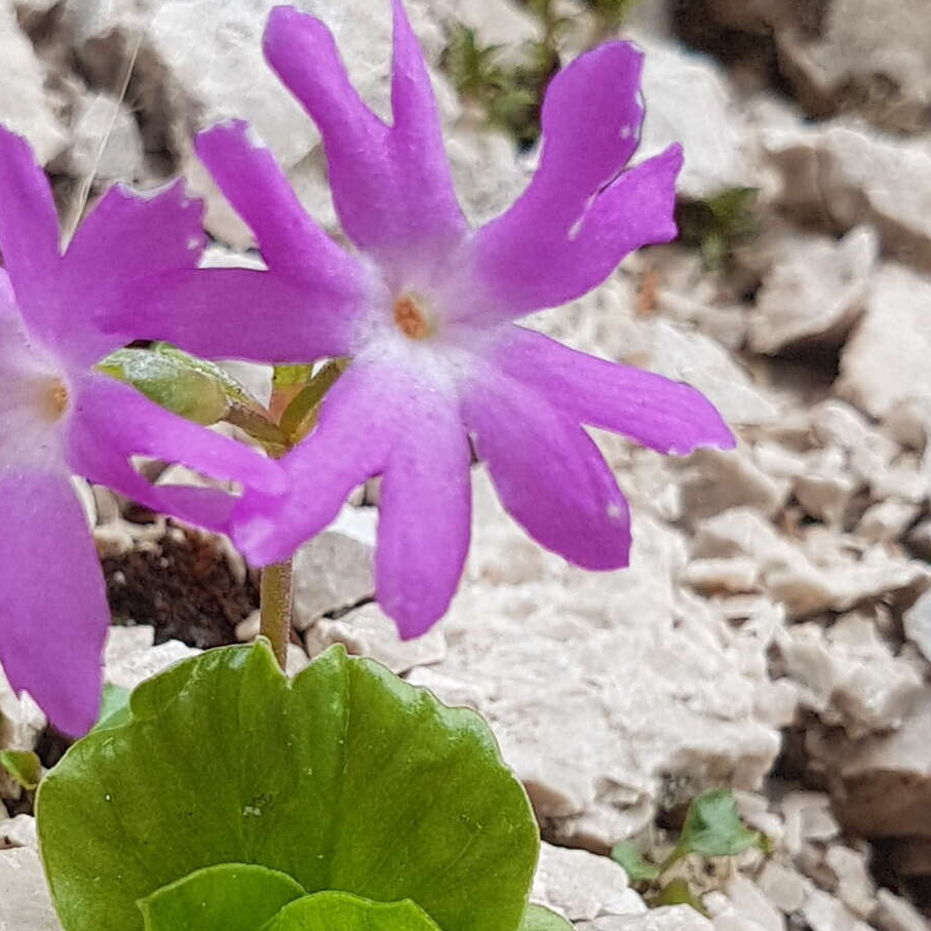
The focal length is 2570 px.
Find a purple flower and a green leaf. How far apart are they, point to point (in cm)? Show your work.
Purple flower: pixel (447, 318), depth: about 10.6 cm
Green leaf: pixel (284, 808), depth: about 11.9 cm
Difference across the image: about 2.2 cm
Depth difference = 11.9 - 10.6 = 1.3 cm
Distance = sqrt(difference across the image^2 + depth difference^2) = sqrt(2.2^2 + 1.3^2) = 2.6 cm
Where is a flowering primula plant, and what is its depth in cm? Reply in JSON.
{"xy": [262, 780], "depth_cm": 11.9}
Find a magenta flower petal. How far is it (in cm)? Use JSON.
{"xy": [373, 148], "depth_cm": 10.4}
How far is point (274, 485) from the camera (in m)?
0.098
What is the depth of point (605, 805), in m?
0.154
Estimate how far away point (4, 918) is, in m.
0.125
